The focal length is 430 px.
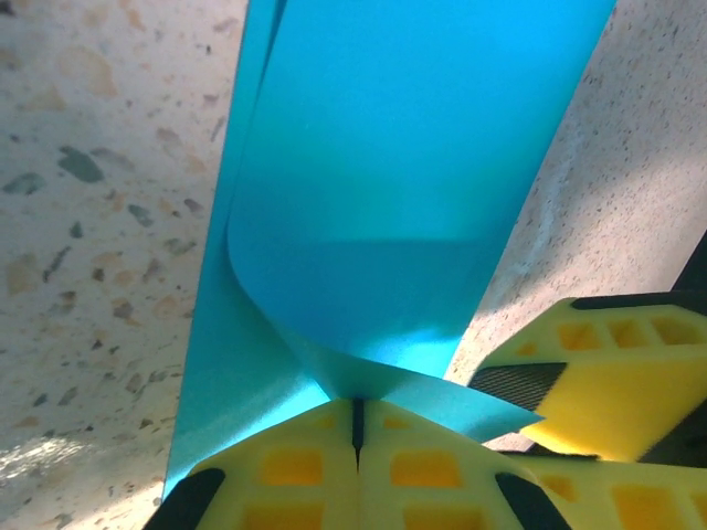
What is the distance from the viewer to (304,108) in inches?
2.61

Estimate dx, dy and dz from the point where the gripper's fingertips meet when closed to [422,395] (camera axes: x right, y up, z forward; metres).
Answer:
(0.014, 0.005, 0.003)

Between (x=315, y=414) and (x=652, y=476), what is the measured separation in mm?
64

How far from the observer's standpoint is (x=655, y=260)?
0.34m

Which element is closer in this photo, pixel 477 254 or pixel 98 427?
pixel 98 427

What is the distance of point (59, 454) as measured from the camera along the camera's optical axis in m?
0.07

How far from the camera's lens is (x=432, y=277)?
0.12 metres

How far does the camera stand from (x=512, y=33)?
0.09 m

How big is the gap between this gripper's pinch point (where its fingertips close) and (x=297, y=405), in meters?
0.02

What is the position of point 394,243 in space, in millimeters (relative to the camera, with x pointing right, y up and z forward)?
(9, 5, 98)

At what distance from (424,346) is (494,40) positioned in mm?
84

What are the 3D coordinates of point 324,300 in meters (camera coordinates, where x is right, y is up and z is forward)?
(-0.006, -0.008, 0.091)

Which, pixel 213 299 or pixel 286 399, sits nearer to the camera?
pixel 213 299

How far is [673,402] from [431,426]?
7.4 centimetres

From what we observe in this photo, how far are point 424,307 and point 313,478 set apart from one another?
6.2cm

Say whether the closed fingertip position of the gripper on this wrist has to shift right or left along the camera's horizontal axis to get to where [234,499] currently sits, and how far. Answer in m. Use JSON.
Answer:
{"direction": "left", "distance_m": 0.017}

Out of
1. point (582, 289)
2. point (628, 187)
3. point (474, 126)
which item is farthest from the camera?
point (582, 289)

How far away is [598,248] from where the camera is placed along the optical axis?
21.2 cm

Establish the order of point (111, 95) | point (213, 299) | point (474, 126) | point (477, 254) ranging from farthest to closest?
point (477, 254) → point (474, 126) → point (213, 299) → point (111, 95)

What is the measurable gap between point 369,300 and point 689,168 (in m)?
0.27

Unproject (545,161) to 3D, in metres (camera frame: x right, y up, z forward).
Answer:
(0.058, 0.031, 0.130)

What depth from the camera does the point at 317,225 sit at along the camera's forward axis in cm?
8.0

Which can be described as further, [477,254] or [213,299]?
[477,254]

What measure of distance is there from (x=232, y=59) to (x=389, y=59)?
0.03 meters

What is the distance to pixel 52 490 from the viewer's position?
67 millimetres

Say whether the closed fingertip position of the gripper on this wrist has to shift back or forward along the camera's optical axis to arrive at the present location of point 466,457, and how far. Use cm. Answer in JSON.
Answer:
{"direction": "back", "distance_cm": 2.7}

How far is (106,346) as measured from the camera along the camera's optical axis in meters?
0.06
